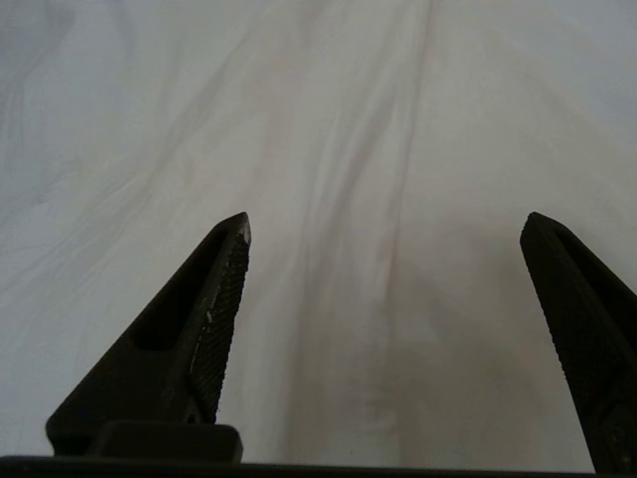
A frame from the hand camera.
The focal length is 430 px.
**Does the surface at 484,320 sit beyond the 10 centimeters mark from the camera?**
Yes

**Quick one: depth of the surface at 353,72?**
About 23.5 centimeters

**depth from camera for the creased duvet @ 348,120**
About 22.0 centimeters

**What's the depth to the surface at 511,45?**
About 20.0 centimeters

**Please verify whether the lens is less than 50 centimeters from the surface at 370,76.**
Yes

